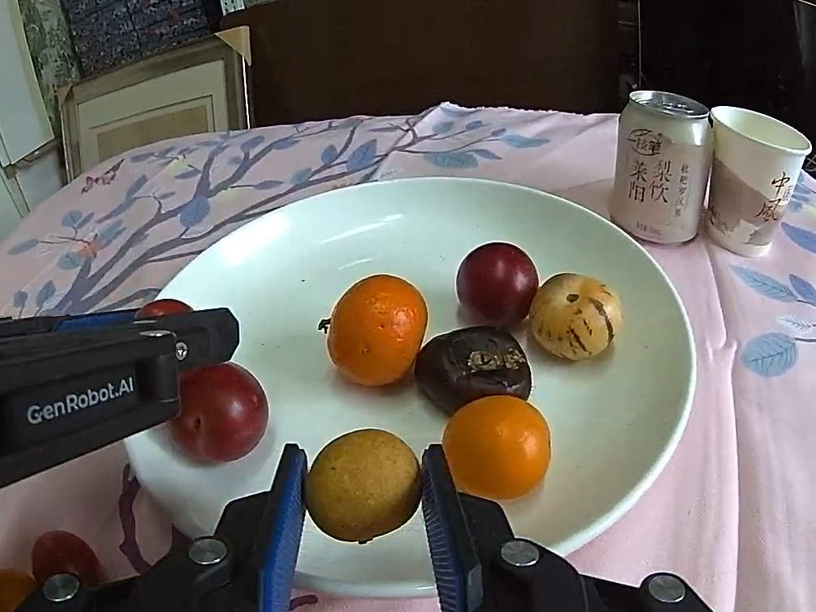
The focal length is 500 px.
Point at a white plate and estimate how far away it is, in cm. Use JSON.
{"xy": [614, 412], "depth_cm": 18.1}
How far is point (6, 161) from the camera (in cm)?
106.5
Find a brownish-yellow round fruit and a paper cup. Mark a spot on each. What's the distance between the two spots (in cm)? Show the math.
Brownish-yellow round fruit: pixel (360, 488), depth ≈ 10.6 cm
Paper cup: pixel (761, 155), depth ≈ 20.3 cm
Difference across the image ≈ 26.7 cm
Depth difference = 20.3 − 10.6 = 9.7 cm
Total distance = √(difference across the image² + depth difference²) = √(26.7² + 9.7²) = 28.4 cm
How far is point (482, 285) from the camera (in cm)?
21.6
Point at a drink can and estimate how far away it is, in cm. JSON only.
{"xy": [663, 144], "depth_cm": 23.4}
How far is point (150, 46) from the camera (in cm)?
112.6
